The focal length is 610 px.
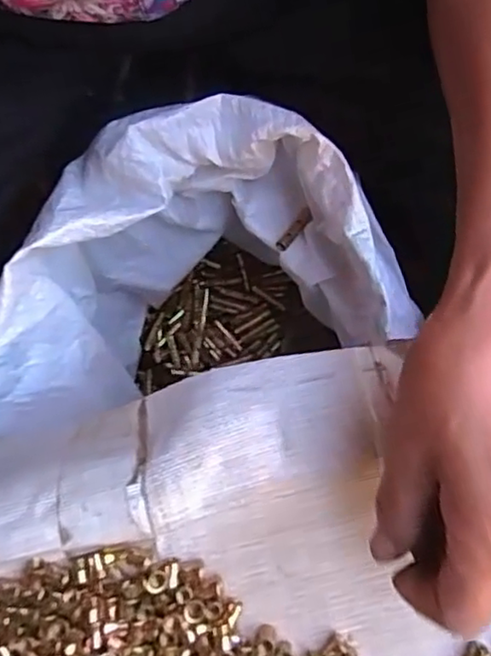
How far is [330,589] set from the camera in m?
0.321

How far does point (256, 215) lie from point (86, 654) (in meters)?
0.284

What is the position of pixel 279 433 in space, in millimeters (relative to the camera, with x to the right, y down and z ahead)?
(18, 51, 317)

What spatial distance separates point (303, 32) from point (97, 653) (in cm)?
38.6

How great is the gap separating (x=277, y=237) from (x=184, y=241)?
10.6 centimetres

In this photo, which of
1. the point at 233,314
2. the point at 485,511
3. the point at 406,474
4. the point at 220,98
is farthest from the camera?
the point at 233,314

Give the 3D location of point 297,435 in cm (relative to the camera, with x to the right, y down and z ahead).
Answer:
(2.7, 5.2, 31.7)

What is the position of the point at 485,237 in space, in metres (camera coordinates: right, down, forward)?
(0.095, -0.036, 0.234)

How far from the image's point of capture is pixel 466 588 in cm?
23.2

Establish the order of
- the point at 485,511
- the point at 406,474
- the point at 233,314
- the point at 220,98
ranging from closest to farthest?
the point at 485,511 < the point at 406,474 < the point at 220,98 < the point at 233,314

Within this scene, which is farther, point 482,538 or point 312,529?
point 312,529

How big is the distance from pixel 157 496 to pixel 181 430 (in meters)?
0.032

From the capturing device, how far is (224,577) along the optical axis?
1.061ft

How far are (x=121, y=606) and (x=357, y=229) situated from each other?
241mm

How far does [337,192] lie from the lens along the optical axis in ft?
1.285

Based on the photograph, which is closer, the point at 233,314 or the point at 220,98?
the point at 220,98

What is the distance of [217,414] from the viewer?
31.9 cm

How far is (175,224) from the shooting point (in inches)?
19.55

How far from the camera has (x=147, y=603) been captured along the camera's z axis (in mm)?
317

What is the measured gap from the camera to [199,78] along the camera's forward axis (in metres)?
0.480

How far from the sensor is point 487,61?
244 mm

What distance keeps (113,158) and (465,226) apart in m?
0.248
